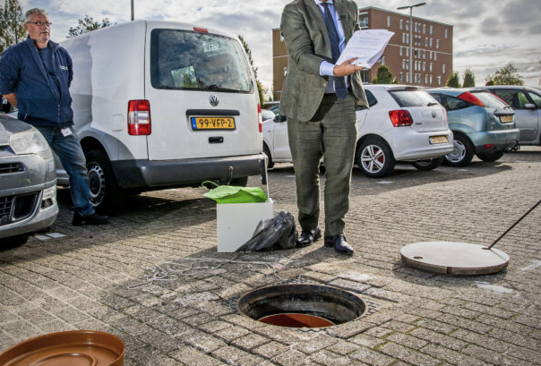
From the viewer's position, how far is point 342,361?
2.14m

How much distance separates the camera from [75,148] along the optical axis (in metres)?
5.22

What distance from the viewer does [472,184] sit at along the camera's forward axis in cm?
777

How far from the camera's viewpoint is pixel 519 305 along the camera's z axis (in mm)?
2760

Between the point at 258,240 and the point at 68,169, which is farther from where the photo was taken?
the point at 68,169

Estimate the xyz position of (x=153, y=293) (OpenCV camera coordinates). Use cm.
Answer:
(-72, 68, 307)

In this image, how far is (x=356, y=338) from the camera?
7.79ft

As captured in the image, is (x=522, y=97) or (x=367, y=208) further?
(x=522, y=97)

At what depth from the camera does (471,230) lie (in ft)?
15.3

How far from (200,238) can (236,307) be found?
1892 millimetres

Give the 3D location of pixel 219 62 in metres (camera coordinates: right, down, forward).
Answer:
(-0.59, -1.41, 5.74)

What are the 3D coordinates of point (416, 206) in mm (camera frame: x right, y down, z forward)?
(1764, 278, 6047)

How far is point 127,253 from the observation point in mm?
4094

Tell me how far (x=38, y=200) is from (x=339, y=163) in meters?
2.41

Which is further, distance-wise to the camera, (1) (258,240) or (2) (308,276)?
(1) (258,240)

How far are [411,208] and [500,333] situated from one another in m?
3.60

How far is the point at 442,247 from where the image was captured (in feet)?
12.4

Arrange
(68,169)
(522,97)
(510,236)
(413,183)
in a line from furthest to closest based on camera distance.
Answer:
(522,97) → (413,183) → (68,169) → (510,236)

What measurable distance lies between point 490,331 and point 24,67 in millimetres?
4771

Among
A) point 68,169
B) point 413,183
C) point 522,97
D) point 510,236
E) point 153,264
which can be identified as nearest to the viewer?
point 153,264

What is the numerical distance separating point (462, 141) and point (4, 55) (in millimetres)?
8638

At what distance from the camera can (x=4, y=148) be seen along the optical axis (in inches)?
146

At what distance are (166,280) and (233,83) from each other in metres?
3.11
